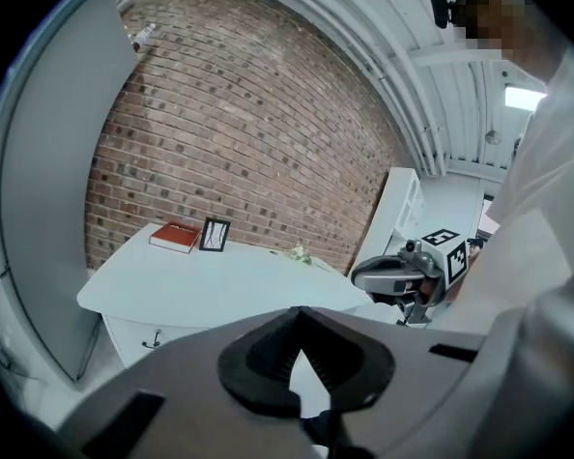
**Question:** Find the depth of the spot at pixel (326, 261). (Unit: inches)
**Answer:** From the lens, the spot at pixel (326, 261) is about 52.5 in away.

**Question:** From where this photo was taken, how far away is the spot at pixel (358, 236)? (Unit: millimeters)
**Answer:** In camera coordinates, the spot at pixel (358, 236) has a depth of 1466 mm.

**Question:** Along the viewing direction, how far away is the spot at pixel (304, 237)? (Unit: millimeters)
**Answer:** The spot at pixel (304, 237) sits 1126 mm from the camera.

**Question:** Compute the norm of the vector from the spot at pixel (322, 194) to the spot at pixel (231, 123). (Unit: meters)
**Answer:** The Euclidean distance from the spot at pixel (322, 194) to the spot at pixel (231, 123) measures 0.769 m.

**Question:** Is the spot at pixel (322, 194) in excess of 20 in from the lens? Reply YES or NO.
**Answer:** YES

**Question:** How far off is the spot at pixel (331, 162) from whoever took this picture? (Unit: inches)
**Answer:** In this image, the depth of the spot at pixel (331, 162) is roughly 40.6 in.

